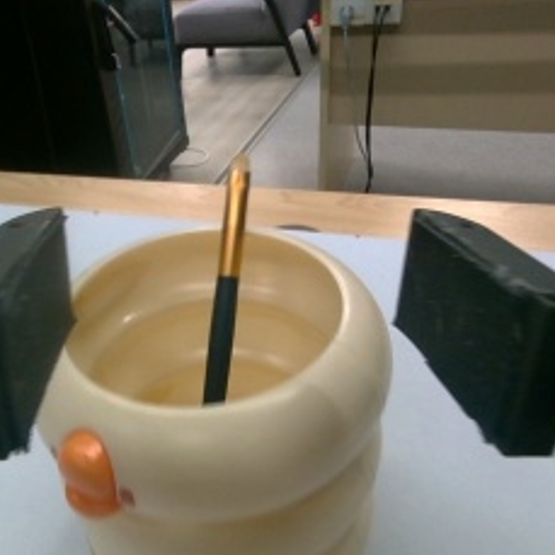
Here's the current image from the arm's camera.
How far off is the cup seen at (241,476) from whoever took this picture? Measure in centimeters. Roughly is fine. About 12 cm.
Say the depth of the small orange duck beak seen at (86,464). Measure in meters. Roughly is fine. About 0.12 m.
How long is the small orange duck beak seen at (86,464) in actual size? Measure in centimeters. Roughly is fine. About 2 cm.
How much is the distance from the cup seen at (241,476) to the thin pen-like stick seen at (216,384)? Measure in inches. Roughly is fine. About 1 in.
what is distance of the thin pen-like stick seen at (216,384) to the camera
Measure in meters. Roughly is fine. About 0.14 m.
